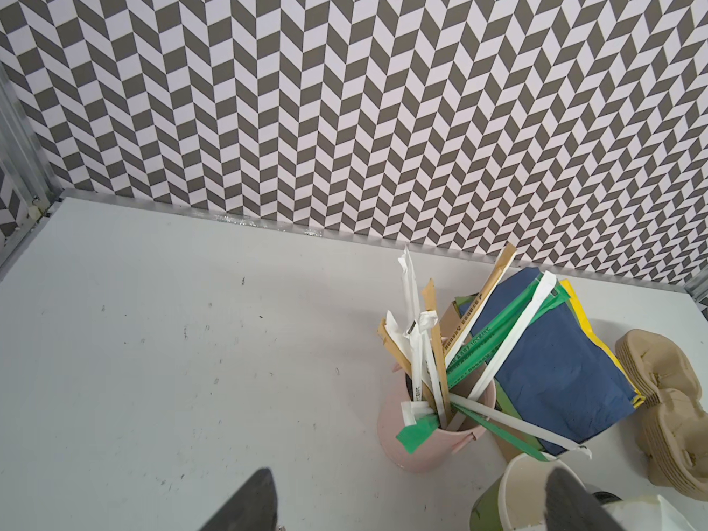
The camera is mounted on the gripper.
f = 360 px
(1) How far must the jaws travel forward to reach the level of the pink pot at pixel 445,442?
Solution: 0.17 metres in the pointing direction.
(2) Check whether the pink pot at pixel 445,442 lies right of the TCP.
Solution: Yes.
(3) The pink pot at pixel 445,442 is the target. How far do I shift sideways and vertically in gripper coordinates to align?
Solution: The gripper should go 0.05 metres to the right and 0.19 metres down.
